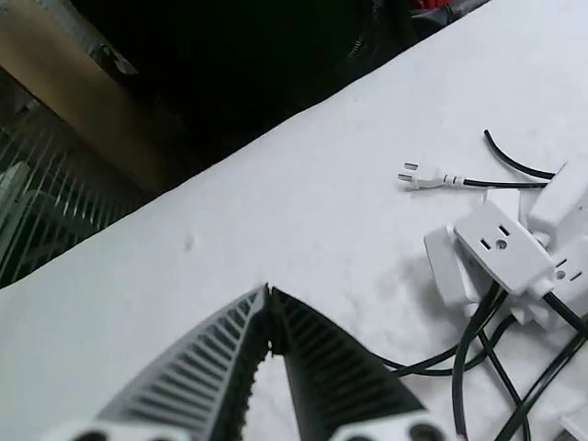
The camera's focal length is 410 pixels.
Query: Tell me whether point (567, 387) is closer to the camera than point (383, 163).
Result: Yep
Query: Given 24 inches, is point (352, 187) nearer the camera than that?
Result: Yep
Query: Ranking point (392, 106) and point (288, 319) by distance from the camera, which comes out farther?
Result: Point (392, 106)
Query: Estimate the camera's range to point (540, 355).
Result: 8.7 inches
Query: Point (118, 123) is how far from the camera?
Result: 40.3 inches
